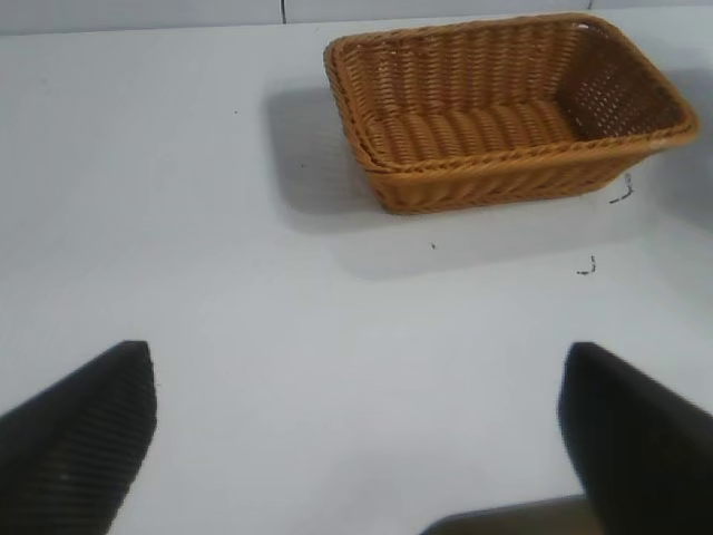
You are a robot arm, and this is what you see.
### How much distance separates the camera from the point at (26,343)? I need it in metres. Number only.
0.378

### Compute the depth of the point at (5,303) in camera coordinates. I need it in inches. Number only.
15.5

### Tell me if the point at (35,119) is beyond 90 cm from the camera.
no

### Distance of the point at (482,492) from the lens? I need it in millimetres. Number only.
335

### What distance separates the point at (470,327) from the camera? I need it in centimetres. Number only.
40.1

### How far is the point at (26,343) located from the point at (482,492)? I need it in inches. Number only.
11.9

